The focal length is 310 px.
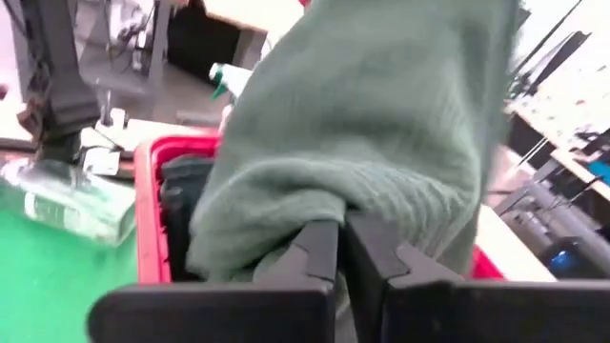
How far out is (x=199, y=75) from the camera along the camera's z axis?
2.52 m

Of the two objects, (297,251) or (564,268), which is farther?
(564,268)

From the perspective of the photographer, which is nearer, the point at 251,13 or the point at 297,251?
the point at 297,251

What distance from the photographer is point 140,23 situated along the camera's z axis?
7.275 feet

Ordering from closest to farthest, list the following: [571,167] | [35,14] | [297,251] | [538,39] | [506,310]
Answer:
[506,310], [297,251], [35,14], [571,167], [538,39]

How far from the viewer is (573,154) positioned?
2435mm

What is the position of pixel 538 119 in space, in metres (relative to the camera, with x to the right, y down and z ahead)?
(2.931, -0.658, 3.817)

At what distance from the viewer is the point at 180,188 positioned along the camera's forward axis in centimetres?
29.8

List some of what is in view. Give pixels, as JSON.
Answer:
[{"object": "ribbed green cloth", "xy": [382, 124]}]

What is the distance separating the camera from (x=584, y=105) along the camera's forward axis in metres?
3.47

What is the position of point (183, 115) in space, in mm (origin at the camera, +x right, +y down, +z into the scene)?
(-825, -386, 2106)

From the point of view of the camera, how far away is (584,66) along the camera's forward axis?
3.45 m

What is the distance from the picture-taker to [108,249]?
45.0cm

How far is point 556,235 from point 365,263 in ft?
10.40

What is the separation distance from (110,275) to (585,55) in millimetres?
4782

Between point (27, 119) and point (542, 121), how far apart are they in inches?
187.55

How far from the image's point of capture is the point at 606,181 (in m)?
2.14

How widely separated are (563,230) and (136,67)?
3358 millimetres
